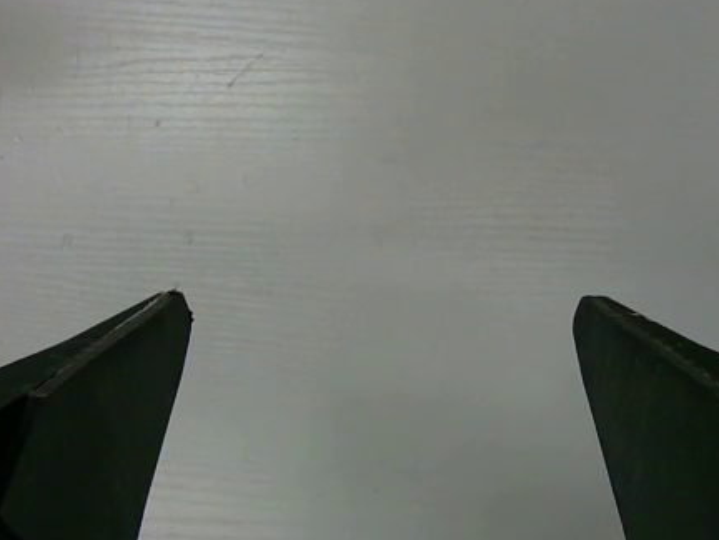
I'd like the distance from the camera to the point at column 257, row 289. 11.0 in
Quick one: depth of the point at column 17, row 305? 11.2 in
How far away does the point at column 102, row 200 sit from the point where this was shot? 11.0 in
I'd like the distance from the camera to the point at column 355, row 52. 10.7 in
